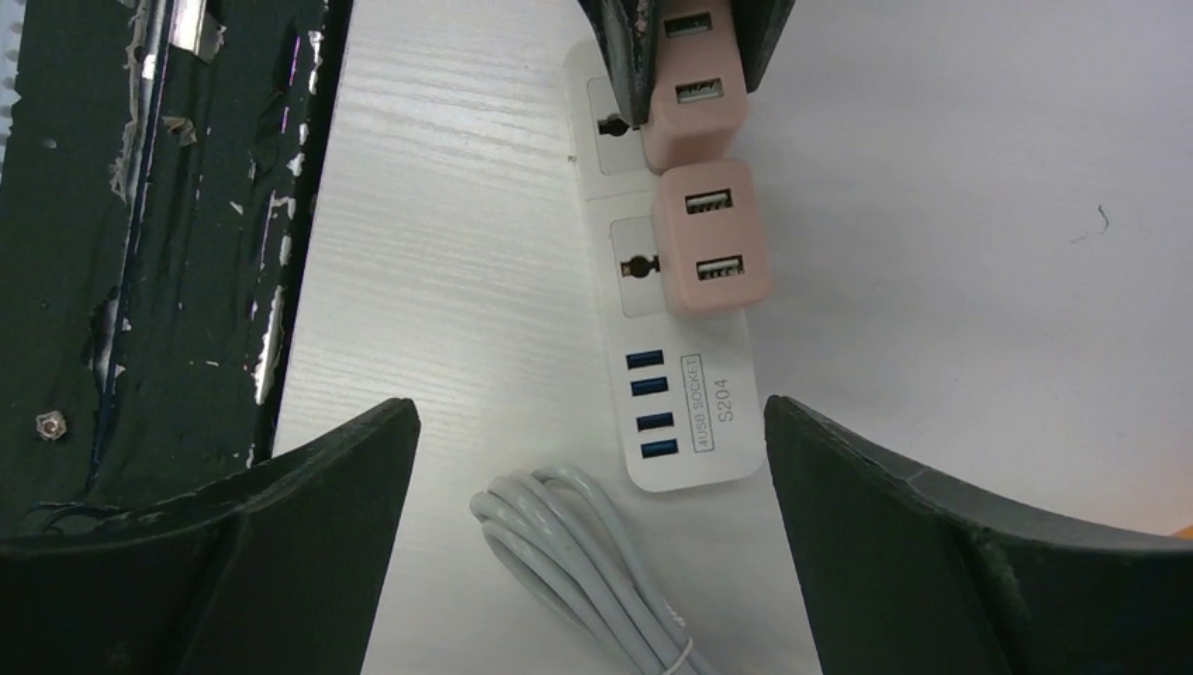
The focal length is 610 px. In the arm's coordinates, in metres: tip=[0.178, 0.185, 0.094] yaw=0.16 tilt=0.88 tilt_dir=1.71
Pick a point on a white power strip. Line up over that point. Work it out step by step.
White power strip: pixel (698, 446)
Where the gripper would land: (585, 381)
Error right in the image ≈ 0.038 m
Error up in the image ≈ -0.020 m
Image right, in the arm's axes = (cos(yaw), sin(yaw)) = (cos(0.16), sin(0.16)) = (0.987, 0.159)
Image up, in the arm's axes = (-sin(yaw), cos(yaw)) = (-0.159, 0.987)
Move = error right · image right + error up · image up = 0.038 · (0.987, 0.159) + (-0.020) · (-0.159, 0.987) = (0.041, -0.014) m
New position = tip + move = (0.178, 0.185) + (0.041, -0.014) = (0.219, 0.171) m
Distance to move = √(0.041² + (-0.014)²) = 0.043 m
Lined up before the move (within 0.02 m)? 0.043 ≥ 0.02, so no
